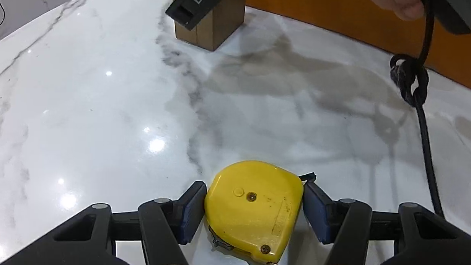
Input: Which of the yellow tape measure and the knot is at the greater distance from the camera?
Output: The knot
Input: What's the grasp width for the yellow tape measure in cm?
Output: 4.4 centimetres
